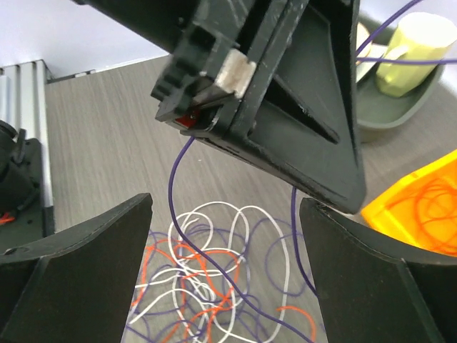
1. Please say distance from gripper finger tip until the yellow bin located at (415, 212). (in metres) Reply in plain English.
Estimated at 0.349 metres.
